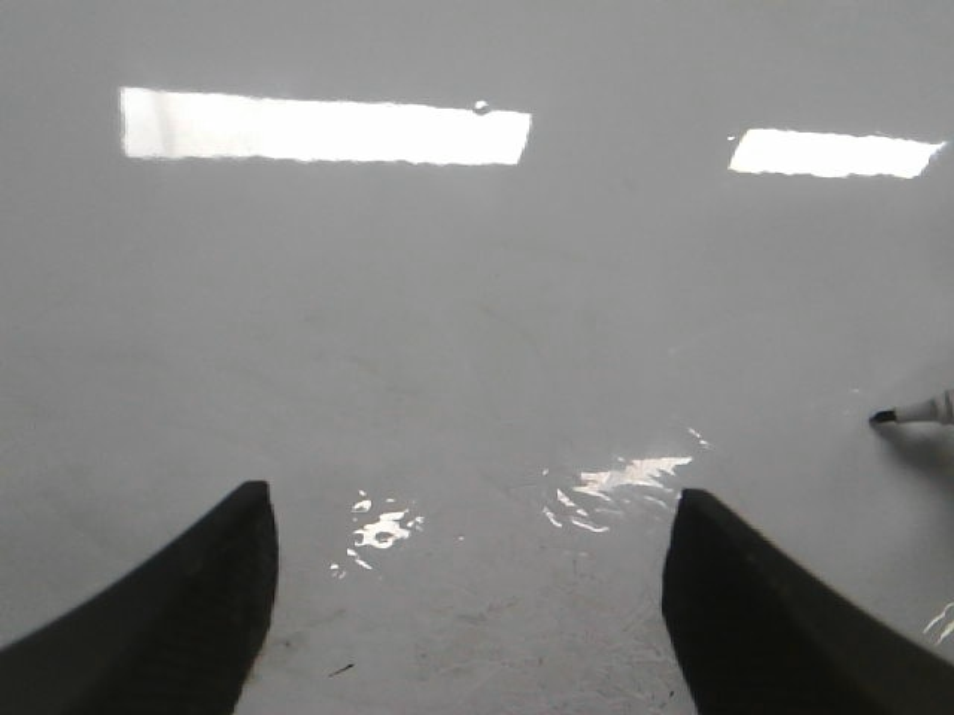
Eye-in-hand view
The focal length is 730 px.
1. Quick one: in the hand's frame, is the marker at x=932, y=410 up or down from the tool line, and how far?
Down by 6.6 cm
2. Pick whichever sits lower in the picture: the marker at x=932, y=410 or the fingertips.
The fingertips
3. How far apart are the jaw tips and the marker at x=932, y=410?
About 26.2 cm
